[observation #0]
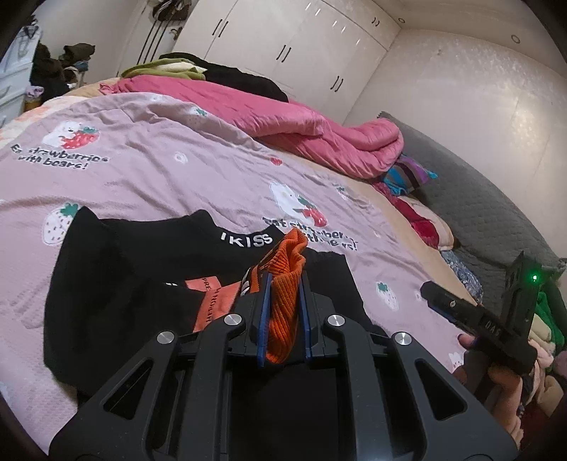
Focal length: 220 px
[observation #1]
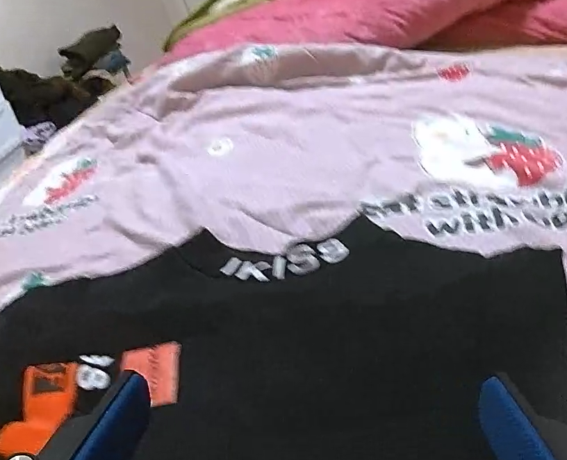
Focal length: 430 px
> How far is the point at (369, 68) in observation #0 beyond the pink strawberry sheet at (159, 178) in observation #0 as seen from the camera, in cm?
Compared with the pink strawberry sheet at (159, 178) in observation #0, the point at (369, 68) in observation #0 is farther from the lens by 188.0 centimeters.
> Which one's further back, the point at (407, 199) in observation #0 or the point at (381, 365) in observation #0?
Ranking the point at (407, 199) in observation #0 and the point at (381, 365) in observation #0 by depth, the farther comes out as the point at (407, 199) in observation #0.
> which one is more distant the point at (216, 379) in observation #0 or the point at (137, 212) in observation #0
Of the point at (216, 379) in observation #0 and the point at (137, 212) in observation #0, the camera is farther from the point at (137, 212) in observation #0.
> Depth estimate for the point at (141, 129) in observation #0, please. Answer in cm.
The point at (141, 129) in observation #0 lies at roughly 39.0 centimeters from the camera.
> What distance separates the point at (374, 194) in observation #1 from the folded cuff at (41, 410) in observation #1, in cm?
The real-world distance between the point at (374, 194) in observation #1 and the folded cuff at (41, 410) in observation #1 is approximately 31.4 centimeters.
